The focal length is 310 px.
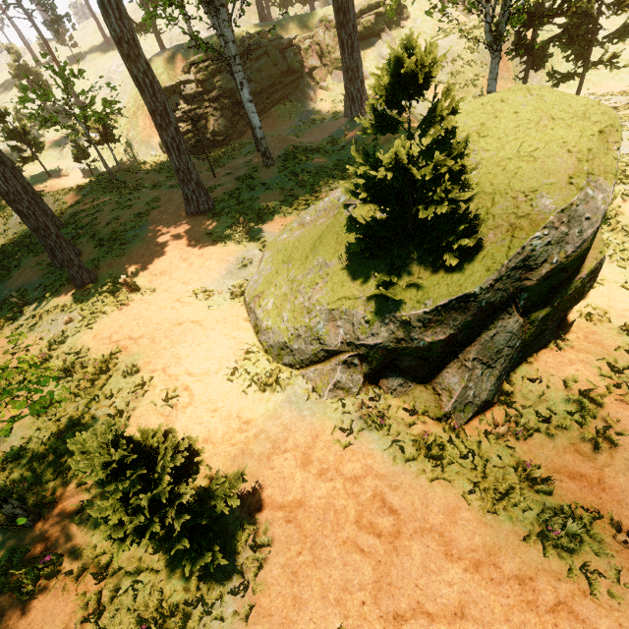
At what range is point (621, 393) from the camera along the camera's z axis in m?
6.83

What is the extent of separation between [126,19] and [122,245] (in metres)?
9.11

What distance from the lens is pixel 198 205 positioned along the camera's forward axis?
1691cm

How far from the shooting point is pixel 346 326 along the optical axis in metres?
7.55

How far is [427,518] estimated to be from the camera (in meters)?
5.84

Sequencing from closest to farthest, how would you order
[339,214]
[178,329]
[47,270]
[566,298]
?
1. [566,298]
2. [339,214]
3. [178,329]
4. [47,270]

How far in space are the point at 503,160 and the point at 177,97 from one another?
1289 inches

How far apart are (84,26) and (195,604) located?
109m

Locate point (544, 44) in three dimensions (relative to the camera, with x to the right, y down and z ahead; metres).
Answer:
(15.49, -18.13, 21.14)

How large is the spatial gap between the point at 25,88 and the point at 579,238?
29.6 metres

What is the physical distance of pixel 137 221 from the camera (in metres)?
17.4

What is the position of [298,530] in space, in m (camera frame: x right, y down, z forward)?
(-0.31, 4.07, 5.93)

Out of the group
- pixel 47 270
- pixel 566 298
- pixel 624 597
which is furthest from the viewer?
pixel 47 270

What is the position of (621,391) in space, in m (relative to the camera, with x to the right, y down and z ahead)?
(6.70, 1.68, 6.86)

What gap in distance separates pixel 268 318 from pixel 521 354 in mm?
6628

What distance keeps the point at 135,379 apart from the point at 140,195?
54.2 feet

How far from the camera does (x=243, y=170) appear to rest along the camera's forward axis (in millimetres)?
22156

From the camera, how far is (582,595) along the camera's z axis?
4.84 m

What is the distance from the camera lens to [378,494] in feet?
20.3

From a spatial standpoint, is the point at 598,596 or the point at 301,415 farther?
the point at 301,415

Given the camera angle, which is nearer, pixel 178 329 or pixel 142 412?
pixel 142 412

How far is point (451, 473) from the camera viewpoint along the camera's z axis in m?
6.30

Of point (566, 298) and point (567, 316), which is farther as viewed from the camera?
point (567, 316)
